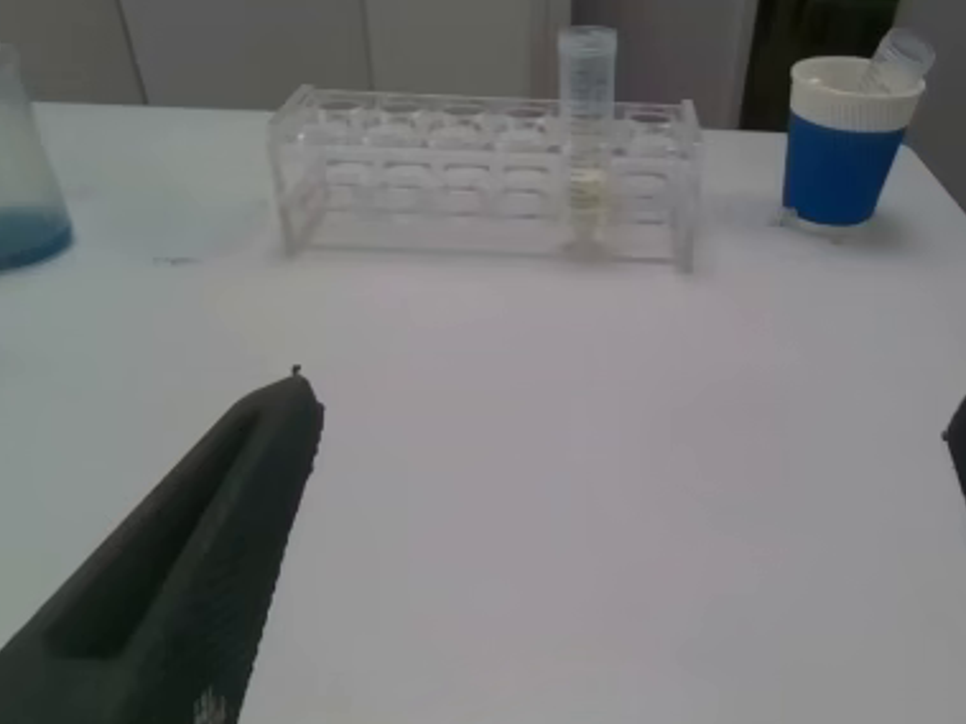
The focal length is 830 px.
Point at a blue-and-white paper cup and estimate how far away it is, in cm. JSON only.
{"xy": [844, 126], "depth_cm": 47.6}
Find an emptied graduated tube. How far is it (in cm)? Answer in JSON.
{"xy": [584, 42], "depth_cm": 42.5}
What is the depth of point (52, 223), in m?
0.469
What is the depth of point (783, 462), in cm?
35.4
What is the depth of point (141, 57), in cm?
135.2
